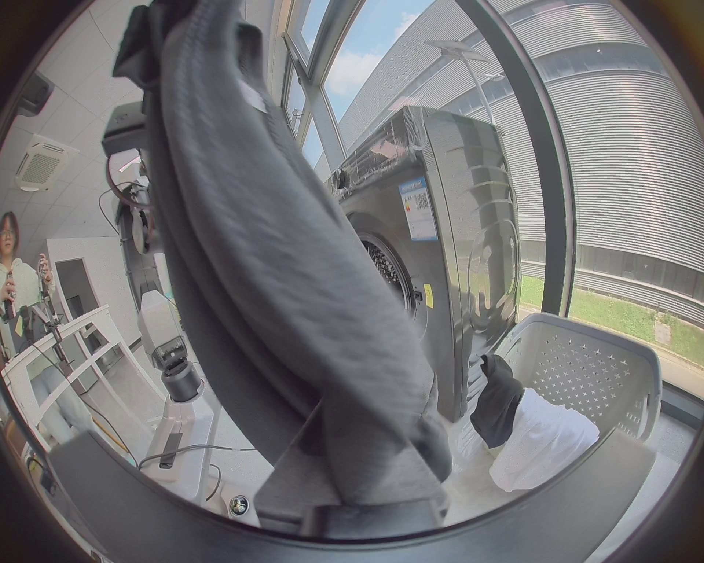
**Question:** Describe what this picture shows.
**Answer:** A fisheye view from a gripper shows a dark grey cloth held up close, with a front-loading washing machine, a laundry basket, large windows and a person in the background.

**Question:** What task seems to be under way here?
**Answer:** A robot or gripper appears to be moving laundry between a basket and a washing machine.

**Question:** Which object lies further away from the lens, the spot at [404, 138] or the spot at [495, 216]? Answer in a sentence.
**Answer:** That would be the spot at [495, 216].

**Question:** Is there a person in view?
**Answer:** Yes, at the left.

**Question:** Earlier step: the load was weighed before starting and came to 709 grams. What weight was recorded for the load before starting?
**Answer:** 709 grams

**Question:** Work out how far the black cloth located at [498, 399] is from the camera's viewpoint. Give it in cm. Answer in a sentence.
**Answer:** I'd estimate 24.3 cm.

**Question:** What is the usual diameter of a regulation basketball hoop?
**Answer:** A regulation basketball hoop is 18 inches, or about 46 cm, across.

